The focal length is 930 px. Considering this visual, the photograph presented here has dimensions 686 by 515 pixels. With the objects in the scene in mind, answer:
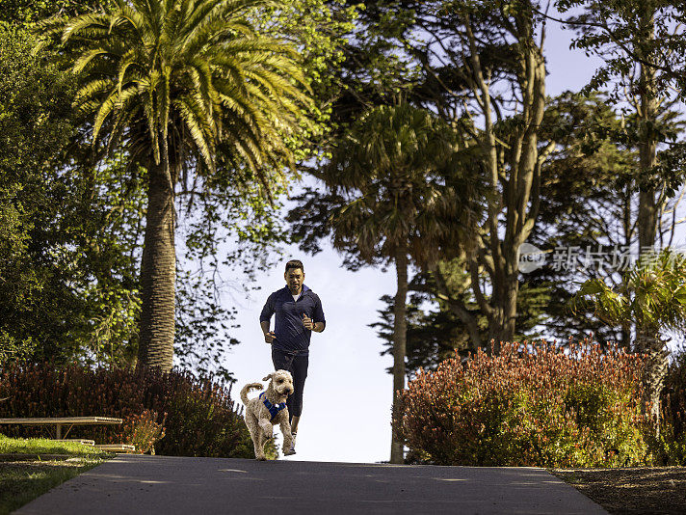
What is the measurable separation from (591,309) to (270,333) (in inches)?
351

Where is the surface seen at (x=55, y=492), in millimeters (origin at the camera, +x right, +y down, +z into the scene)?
(-2423, 1977, 7806)

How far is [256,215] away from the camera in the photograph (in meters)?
26.7

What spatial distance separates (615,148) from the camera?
3426 cm

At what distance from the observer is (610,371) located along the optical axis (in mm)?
14499

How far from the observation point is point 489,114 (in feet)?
104

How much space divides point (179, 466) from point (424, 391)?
219 inches

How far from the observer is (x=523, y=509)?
7595 mm

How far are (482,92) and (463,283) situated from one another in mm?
7660

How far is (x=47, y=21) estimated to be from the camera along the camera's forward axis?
886 inches

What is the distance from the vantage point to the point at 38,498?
752 cm

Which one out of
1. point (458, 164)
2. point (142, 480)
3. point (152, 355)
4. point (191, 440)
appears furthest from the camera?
point (458, 164)

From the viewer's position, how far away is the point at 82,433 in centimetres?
1506

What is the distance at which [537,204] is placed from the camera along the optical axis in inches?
1273

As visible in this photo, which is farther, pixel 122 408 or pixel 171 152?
pixel 171 152

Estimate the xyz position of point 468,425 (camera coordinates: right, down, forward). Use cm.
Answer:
(190, 254, 1396)

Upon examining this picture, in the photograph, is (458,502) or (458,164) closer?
(458,502)

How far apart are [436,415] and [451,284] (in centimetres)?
2108

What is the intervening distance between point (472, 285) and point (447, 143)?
18.1 ft

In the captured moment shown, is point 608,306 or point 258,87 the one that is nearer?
point 608,306

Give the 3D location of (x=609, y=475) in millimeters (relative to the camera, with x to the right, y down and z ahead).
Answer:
(2983, 2444, 10361)

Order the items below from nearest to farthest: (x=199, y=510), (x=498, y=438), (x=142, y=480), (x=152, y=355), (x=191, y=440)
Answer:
(x=199, y=510), (x=142, y=480), (x=498, y=438), (x=191, y=440), (x=152, y=355)

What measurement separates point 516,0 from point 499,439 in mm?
9496
